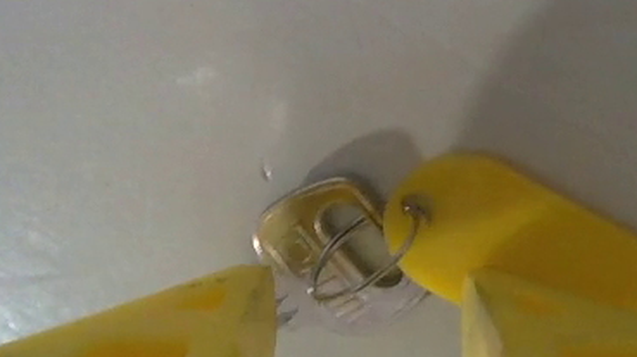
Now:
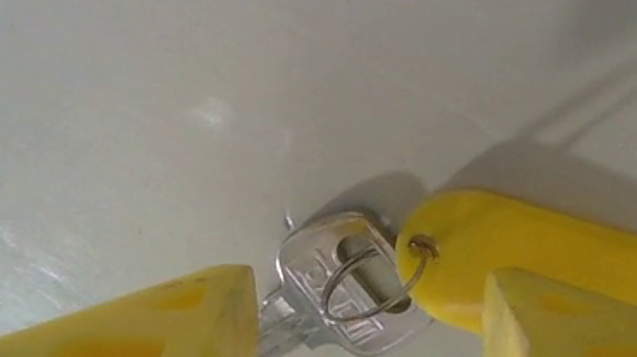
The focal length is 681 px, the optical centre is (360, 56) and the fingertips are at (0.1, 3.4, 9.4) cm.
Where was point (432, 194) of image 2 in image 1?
[426, 157]
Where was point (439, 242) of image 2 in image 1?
[432, 206]
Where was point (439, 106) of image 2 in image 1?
[434, 54]
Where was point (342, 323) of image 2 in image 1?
[328, 300]
